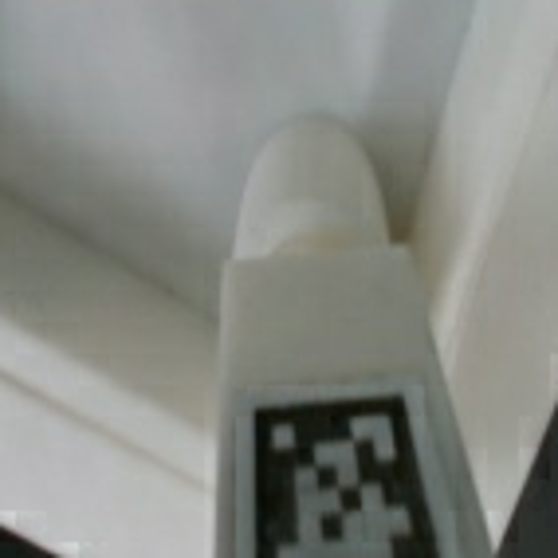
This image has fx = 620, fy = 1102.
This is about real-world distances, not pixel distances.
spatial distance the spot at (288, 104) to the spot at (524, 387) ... 0.058 m.
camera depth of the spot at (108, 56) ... 0.133 m.
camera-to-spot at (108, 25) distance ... 0.132 m.
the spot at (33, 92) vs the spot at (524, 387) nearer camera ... The spot at (524, 387).
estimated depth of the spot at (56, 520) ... 0.132 m.
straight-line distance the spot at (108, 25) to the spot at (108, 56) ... 0.004 m.
